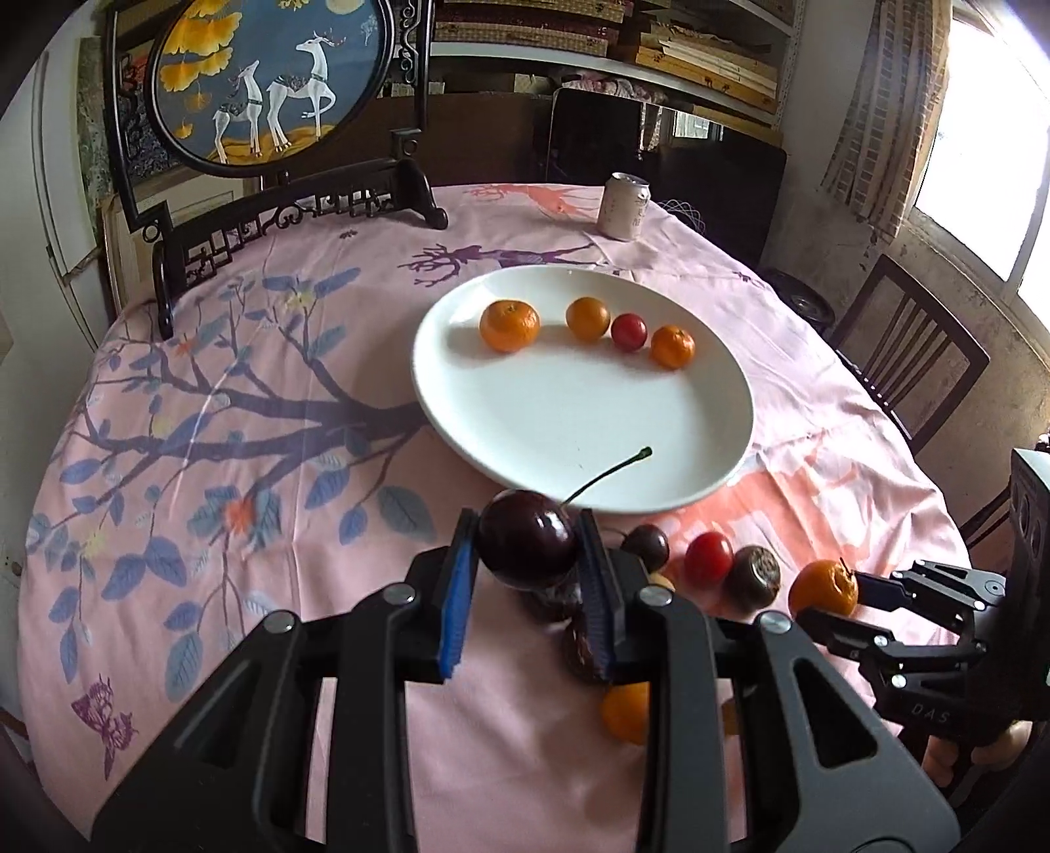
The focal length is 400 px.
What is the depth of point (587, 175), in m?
1.083
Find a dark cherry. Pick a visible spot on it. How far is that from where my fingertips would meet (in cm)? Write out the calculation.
Where the fingertips would meet: pixel (524, 521), depth ≈ 13.1 cm
Dark cherry: pixel (526, 540), depth ≈ 10.3 cm
Ahead = object depth - fingertip depth = 10.3 - 13.1 = -2.8 cm
Right of the fingertips ≈ 0.1 cm
Down from the fingertips ≈ -0.2 cm
Straight-line distance = √(ahead² + right² + down²) = √((-2.8)² + 0.1² + (-0.2)²) = 2.8 cm
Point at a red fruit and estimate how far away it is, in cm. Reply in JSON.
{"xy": [709, 555], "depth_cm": 19.9}
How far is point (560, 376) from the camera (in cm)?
30.2
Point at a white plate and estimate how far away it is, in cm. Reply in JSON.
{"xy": [545, 416], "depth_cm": 27.5}
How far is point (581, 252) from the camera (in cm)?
46.1
